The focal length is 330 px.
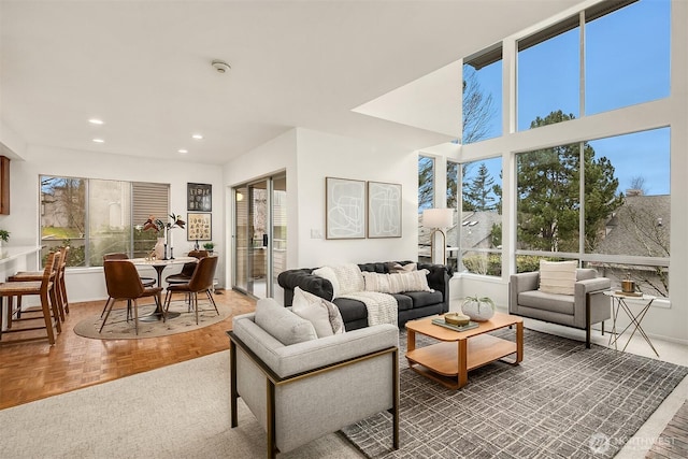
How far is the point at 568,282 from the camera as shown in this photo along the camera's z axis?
3.97 meters

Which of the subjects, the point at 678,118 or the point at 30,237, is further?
the point at 30,237

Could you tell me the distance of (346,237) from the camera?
180 inches

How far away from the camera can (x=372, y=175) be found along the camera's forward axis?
16.0 feet

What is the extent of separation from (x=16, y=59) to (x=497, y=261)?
6.13m

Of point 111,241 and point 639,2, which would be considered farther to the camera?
point 111,241

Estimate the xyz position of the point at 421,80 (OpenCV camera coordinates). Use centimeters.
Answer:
(94, -180, 403)

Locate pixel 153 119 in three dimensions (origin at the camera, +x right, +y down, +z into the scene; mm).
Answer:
(-2248, -1292, 3945)

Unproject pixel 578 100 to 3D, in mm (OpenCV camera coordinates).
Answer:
(3224, -1771, 4598)

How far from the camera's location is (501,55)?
5645mm

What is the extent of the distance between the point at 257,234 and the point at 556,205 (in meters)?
4.61

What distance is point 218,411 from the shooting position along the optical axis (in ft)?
7.64

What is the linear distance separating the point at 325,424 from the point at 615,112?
16.1 ft

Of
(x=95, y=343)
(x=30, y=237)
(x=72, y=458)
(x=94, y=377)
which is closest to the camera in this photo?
(x=72, y=458)

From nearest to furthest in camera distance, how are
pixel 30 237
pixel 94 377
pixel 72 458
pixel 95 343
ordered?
pixel 72 458 < pixel 94 377 < pixel 95 343 < pixel 30 237

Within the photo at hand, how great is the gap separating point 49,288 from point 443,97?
525 cm

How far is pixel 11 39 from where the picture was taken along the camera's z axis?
226 centimetres

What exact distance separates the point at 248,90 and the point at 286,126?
1.07 metres

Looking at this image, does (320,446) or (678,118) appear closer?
(320,446)

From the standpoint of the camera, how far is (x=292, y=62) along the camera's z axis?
2.59 m

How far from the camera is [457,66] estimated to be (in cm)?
454

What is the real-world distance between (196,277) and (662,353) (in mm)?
5176

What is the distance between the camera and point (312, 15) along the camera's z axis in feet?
6.60
